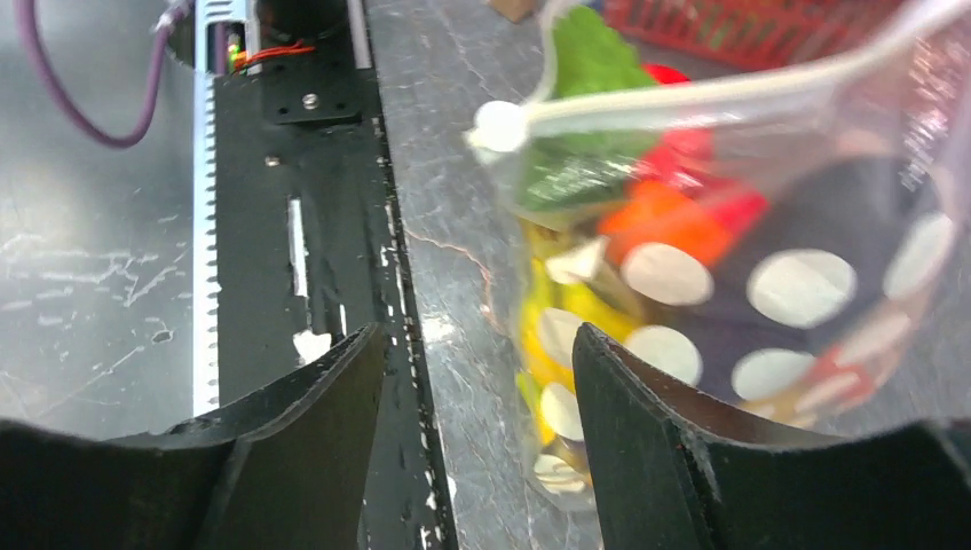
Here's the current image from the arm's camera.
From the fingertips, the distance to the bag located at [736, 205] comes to 9.3 centimetres.
